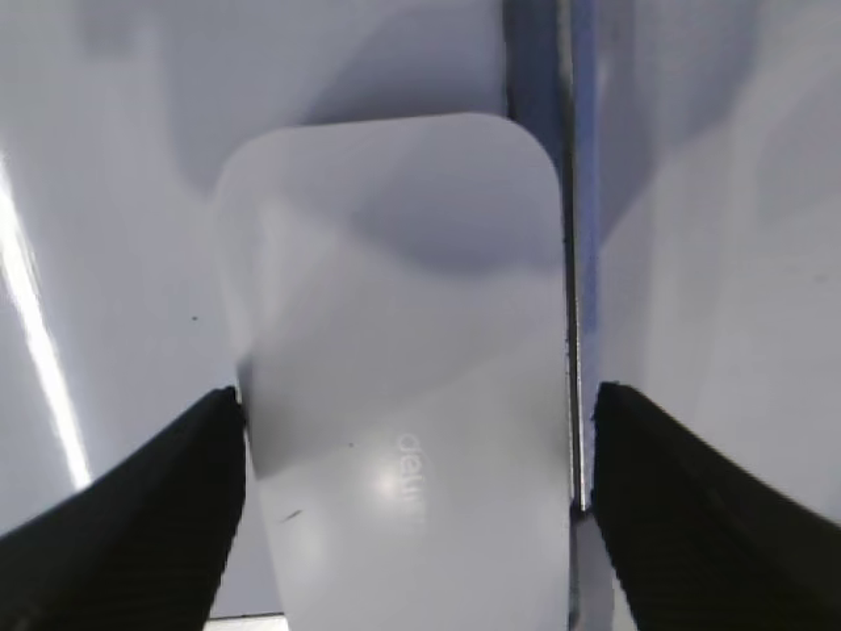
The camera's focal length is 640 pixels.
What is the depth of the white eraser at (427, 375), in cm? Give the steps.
True size: about 6.3 cm
Edges: (239, 385), (565, 369)
Size in pixels = sqrt((565 - 239)^2 + (385 - 369)^2) = 326 px
Distance = focal length * true size / size in pixels = 640 * 6.3 / 326 = 12.4 cm
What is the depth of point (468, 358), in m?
0.123
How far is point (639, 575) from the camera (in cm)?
10.1
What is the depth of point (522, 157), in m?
0.118
